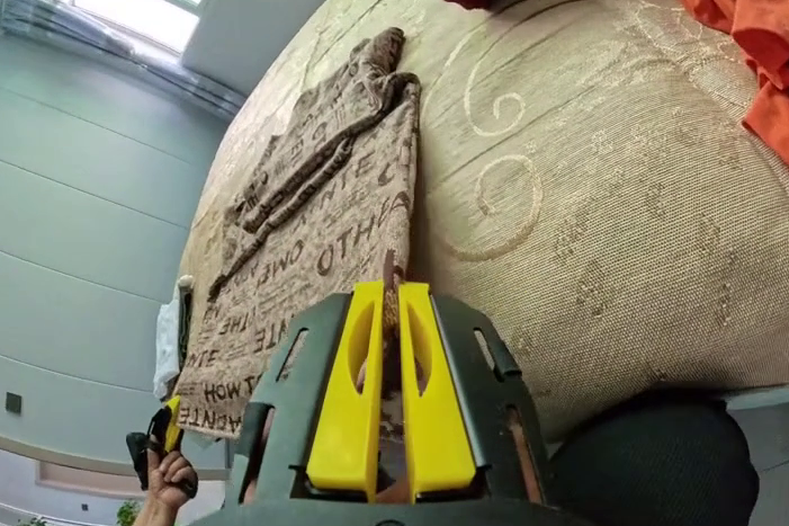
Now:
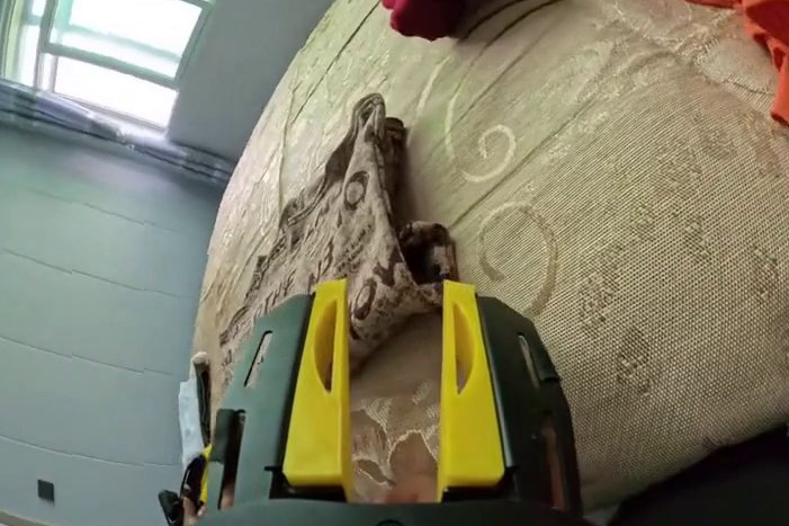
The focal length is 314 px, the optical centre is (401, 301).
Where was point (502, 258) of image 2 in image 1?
[496, 198]
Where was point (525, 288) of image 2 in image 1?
[511, 223]
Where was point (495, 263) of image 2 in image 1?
[490, 201]
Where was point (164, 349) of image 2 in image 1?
[148, 273]
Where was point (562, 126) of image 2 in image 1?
[566, 102]
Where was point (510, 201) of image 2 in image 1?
[510, 154]
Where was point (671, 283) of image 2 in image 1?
[629, 231]
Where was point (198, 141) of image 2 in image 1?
[212, 70]
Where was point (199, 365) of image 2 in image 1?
[184, 288]
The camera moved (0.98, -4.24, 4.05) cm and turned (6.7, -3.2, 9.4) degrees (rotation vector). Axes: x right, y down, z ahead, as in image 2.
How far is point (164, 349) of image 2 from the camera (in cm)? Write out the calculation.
Same point in image 1: (148, 273)
Lens distortion: too large to triangulate
Estimated depth ≈ 200.3 cm
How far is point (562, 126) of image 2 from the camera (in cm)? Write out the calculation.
Same point in image 1: (566, 102)
Lens distortion: too large to triangulate
Estimated depth ≈ 20.8 cm
